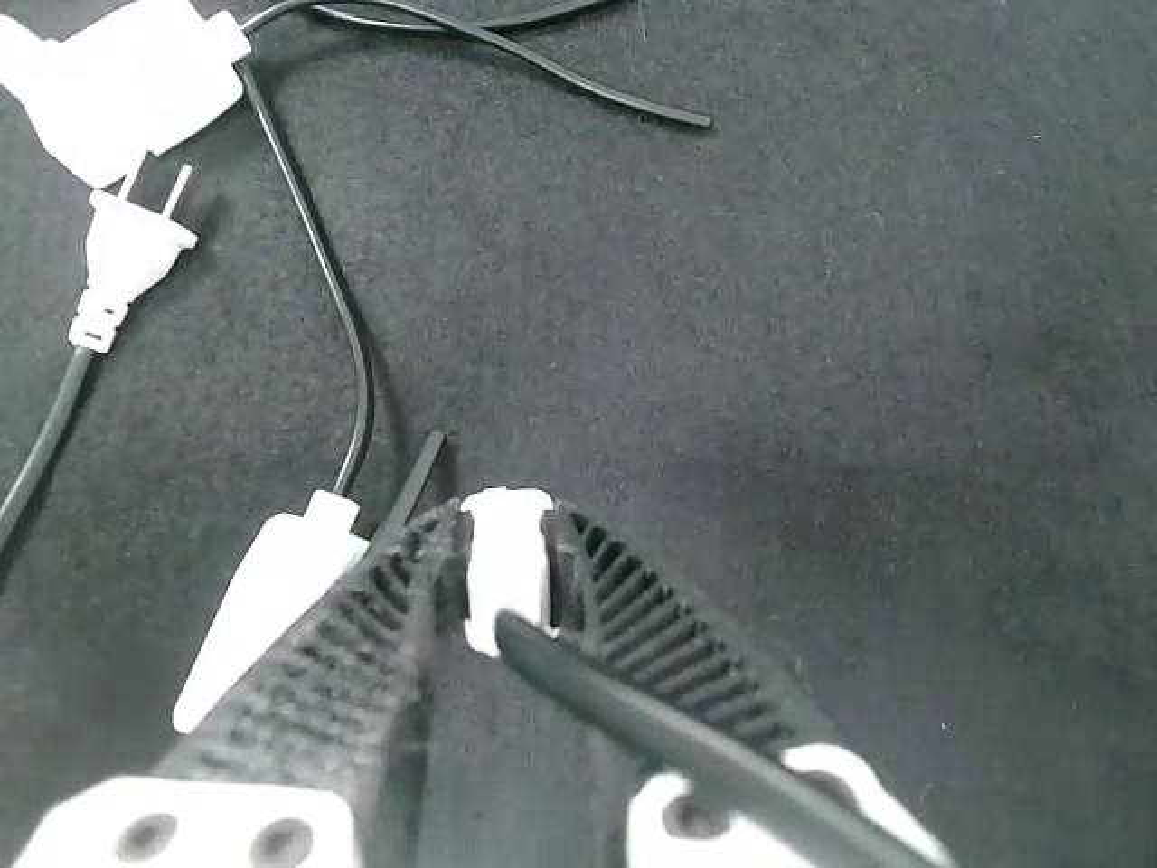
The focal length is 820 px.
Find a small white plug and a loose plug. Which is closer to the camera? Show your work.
Small white plug: pixel (505, 563), depth ≈ 12.1 cm
Loose plug: pixel (134, 246), depth ≈ 21.0 cm
Compare the depths: 12.1 < 21.0
Answer: small white plug
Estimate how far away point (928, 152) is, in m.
0.218
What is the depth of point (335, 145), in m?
0.223
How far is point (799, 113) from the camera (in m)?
0.221
